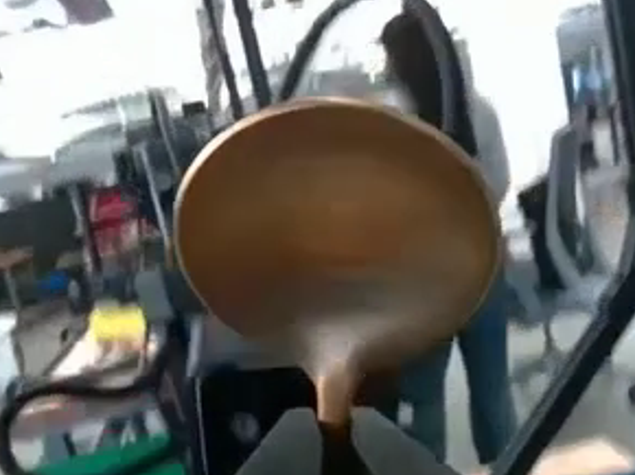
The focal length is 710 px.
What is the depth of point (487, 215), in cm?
9.7
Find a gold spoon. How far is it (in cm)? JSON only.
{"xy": [338, 230], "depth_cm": 10.0}
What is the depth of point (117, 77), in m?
4.924
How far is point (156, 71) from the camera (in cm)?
494.6
